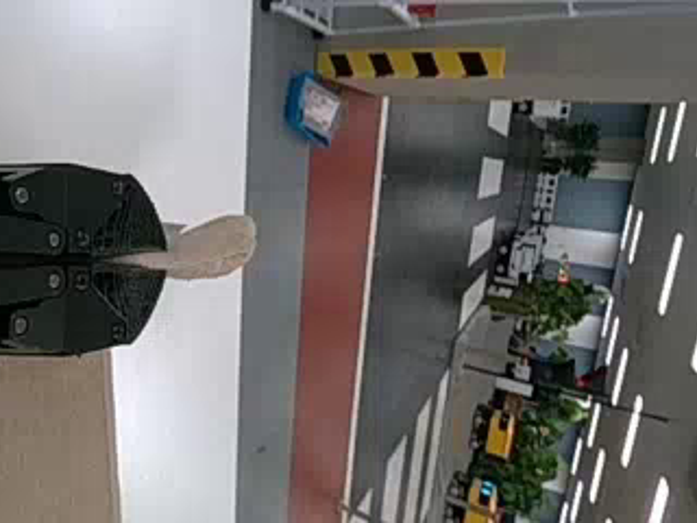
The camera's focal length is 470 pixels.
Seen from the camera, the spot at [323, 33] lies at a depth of 2.03 m.
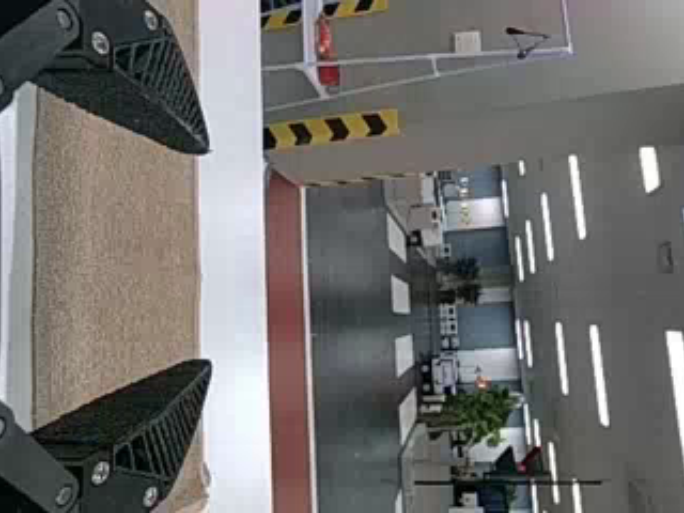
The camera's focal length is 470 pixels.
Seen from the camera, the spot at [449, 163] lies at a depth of 2.76 m.
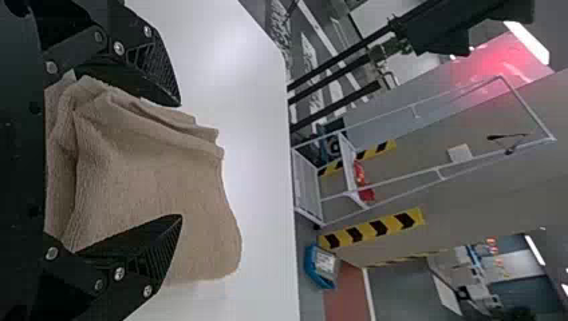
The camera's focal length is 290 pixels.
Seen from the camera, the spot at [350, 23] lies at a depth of 8.20 m.
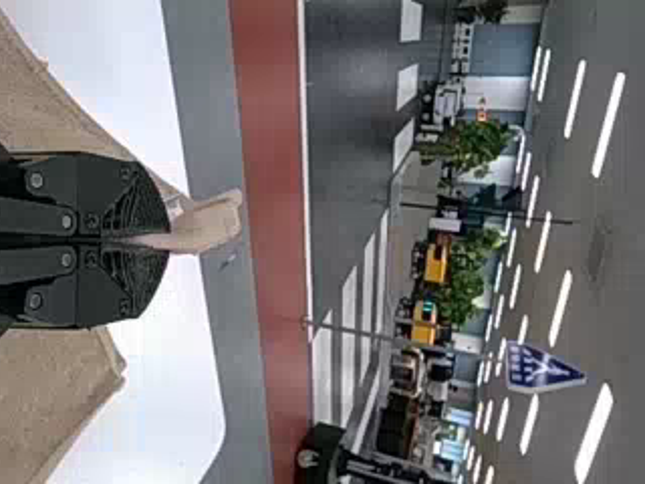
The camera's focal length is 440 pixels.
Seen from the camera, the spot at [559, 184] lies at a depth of 7.92 m.
